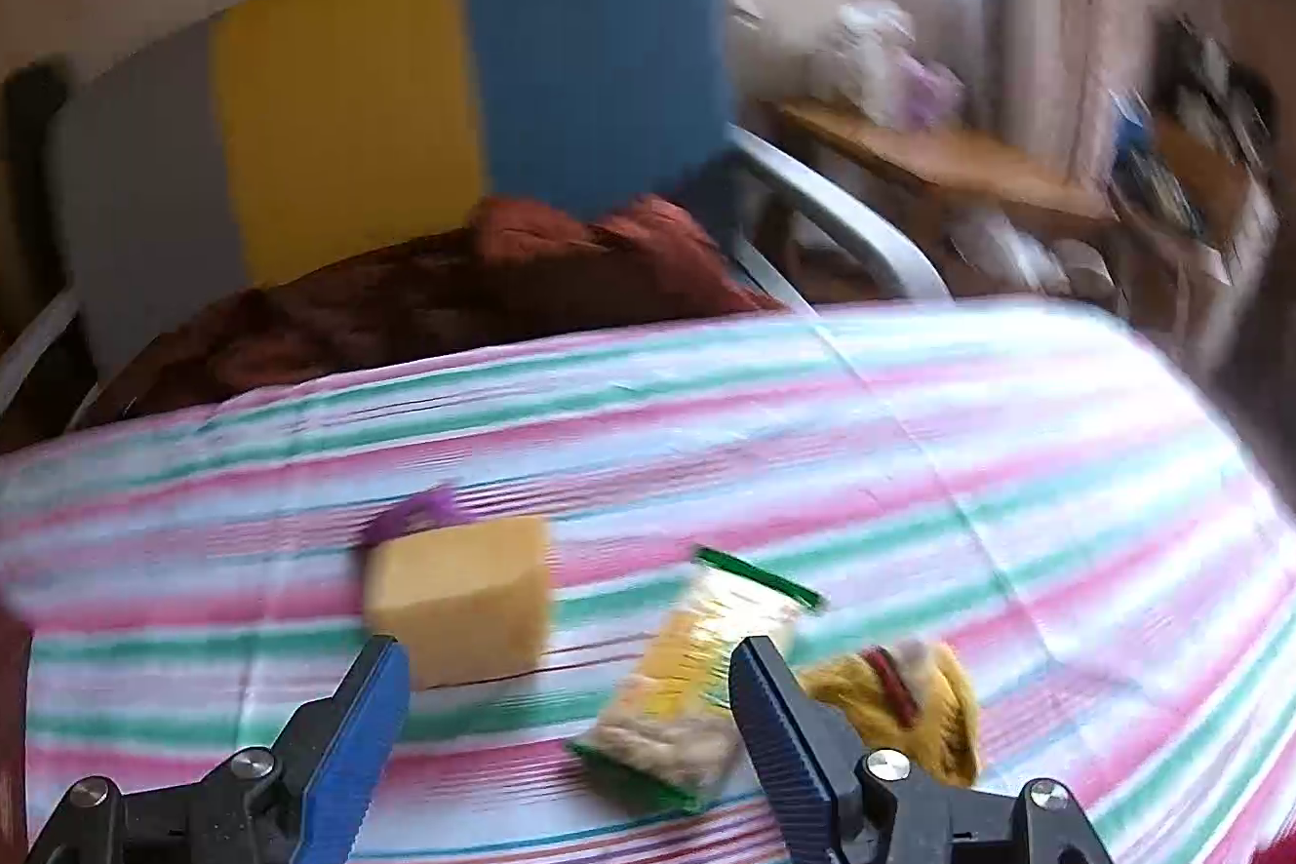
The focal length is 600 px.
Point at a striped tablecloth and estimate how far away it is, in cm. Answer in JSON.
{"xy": [921, 464], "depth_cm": 29.5}
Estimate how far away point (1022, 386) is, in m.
0.339
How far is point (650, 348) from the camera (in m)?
0.381
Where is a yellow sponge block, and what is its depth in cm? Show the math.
Location: (466, 605)
Opposite edges: (364, 617), (549, 591)
Apparent span = √((549 − 364)² + (617 − 591)²) = 187 px
Actual span ≈ 6.5 cm
Distance = focal length × actual span ÷ apparent span = 600 × 6.5 ÷ 187 = 20.9 cm
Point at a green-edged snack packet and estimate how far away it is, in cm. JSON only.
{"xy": [699, 681], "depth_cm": 20.7}
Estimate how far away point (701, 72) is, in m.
0.702
